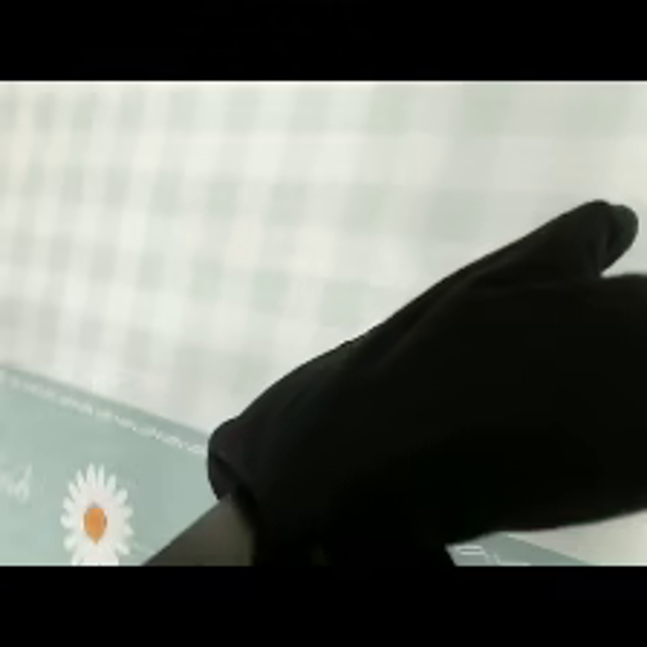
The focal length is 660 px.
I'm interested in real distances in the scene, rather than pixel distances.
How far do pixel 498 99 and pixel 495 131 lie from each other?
2.2 cm

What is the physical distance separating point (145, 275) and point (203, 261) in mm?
81

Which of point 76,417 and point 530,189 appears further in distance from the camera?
point 76,417

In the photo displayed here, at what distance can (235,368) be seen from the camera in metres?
0.613

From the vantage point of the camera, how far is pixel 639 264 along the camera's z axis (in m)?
0.423

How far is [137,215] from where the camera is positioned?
27.32 inches

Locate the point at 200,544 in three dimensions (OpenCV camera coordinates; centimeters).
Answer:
(-1.7, 3.9, 13.8)

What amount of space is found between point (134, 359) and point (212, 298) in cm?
12.3

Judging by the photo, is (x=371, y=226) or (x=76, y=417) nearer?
(x=371, y=226)

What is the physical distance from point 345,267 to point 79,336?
35.0cm

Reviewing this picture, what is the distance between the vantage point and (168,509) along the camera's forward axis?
65.8 cm

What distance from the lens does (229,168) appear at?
2.027 feet

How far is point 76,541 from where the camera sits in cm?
74.1

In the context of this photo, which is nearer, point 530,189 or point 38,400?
point 530,189

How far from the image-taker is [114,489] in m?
0.706

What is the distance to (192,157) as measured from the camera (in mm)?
648

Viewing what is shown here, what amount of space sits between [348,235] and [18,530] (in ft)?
1.813

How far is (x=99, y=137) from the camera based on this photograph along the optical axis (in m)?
0.733

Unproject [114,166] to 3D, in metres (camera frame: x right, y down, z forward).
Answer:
(-0.181, -0.210, 0.718)

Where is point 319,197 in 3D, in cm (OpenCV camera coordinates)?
(3.2, -13.7, 56.0)

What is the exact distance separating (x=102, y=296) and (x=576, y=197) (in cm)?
48.6
